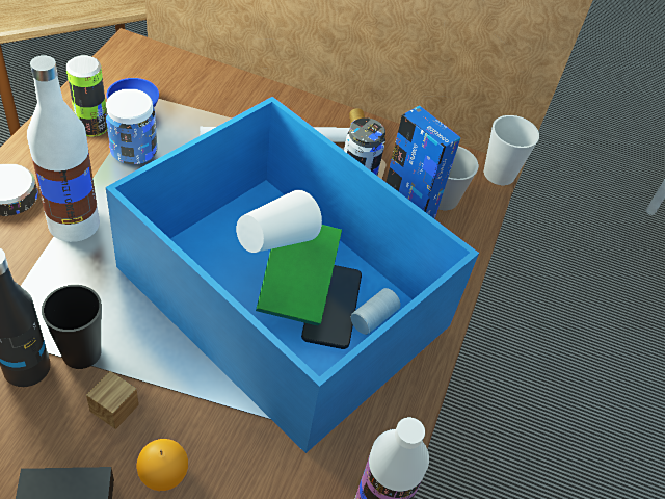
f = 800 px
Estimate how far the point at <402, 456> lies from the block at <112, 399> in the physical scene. Somewhere around 0.38 m.
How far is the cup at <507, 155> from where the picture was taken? 1.34 m.
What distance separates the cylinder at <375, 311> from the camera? It's roughly 1.14 m from the lens.
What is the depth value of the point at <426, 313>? Close to 1.05 m.
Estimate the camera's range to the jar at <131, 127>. Its depth is about 1.26 m.
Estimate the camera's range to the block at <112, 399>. I'd estimate 1.01 m.
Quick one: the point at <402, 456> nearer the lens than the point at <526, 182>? yep
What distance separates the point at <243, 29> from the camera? About 1.60 m from the camera.
